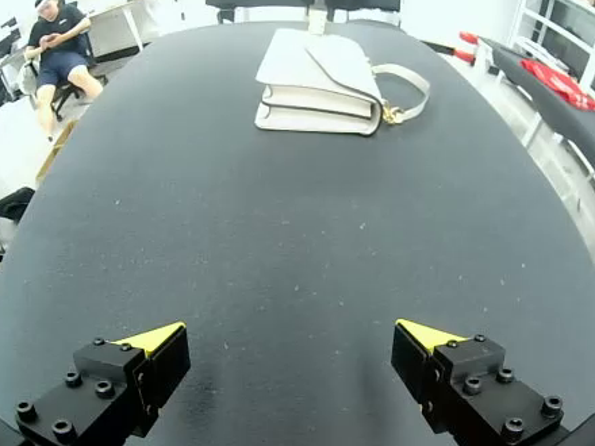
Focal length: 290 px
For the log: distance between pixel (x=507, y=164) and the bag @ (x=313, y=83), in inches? 10.8 inches
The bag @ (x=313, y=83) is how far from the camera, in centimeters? 26.5 centimeters
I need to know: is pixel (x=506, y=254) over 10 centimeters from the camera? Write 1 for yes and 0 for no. 1
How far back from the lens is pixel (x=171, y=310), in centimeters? 17.9 centimeters
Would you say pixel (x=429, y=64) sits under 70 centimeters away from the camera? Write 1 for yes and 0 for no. 1
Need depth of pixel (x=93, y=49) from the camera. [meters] 2.303 meters
